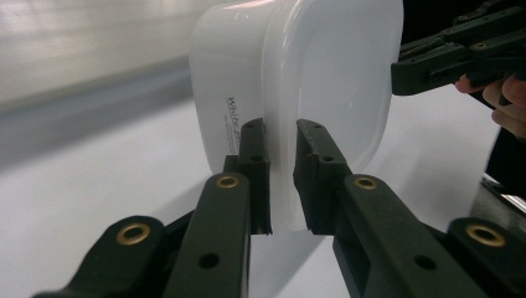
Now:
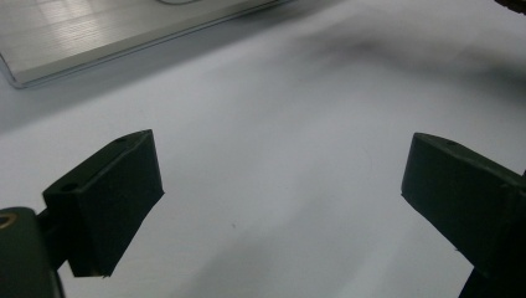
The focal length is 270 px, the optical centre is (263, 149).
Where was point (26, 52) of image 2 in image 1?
out of view
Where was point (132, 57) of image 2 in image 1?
[9, 125]
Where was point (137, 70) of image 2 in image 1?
[12, 149]
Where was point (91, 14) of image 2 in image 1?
out of view
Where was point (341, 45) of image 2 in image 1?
hidden
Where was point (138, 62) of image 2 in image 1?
[17, 135]
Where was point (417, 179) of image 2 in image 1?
on the gripper
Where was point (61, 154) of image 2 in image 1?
out of view
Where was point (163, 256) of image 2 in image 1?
out of view
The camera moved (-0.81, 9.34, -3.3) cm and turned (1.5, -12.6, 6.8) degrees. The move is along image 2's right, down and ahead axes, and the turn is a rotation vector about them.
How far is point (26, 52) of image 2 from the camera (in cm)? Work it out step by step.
In image 1: out of view, so can't triangulate
Depth by eye: about 22.1 cm
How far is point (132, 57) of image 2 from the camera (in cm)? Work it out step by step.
In image 1: (9, 125)
Lens distortion: small
Corrected for the turn = (9, 125) rotated by (-1.5, 12.6, -6.8) degrees = (103, 158)
Shift in y = 158 - 57 = 101 px
Pixels from centre = 158 - 149 = 9 px
Depth = (focal length * move down - pixels from centre * move ahead) / shift = (270 * 9.34 - 9 * (-3.3)) / 101 = (2521.8 - (-29.7)) / 101 = 2551.5 / 101 = 25.3 cm
